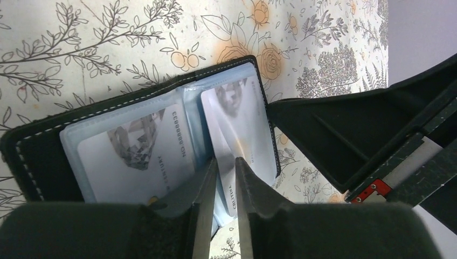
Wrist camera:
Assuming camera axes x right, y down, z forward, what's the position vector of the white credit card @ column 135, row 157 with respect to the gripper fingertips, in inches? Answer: (-1.7, -0.2, -1.5)
